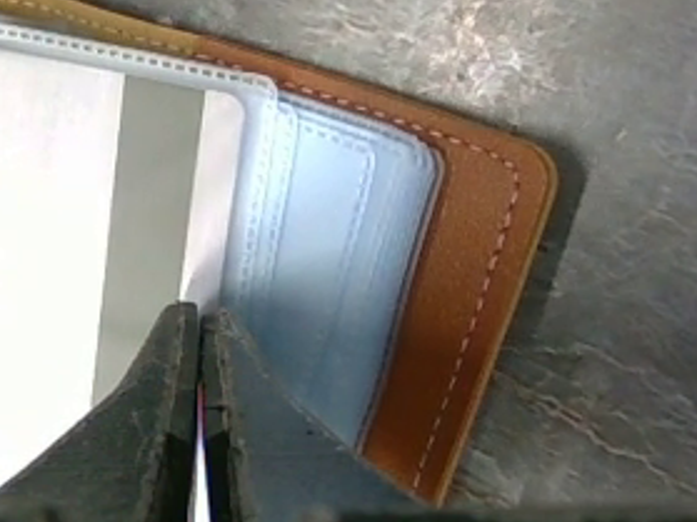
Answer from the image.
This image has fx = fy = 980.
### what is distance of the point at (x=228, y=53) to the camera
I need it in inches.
approx. 5.7 in

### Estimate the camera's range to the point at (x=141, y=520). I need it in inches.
approx. 2.8 in

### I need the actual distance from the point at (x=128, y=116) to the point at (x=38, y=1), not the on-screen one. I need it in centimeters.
approx. 2.9 cm

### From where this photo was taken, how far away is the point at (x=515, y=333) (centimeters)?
approx. 13.7 cm

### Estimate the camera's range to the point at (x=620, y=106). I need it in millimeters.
approx. 124 mm

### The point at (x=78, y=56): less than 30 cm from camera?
yes

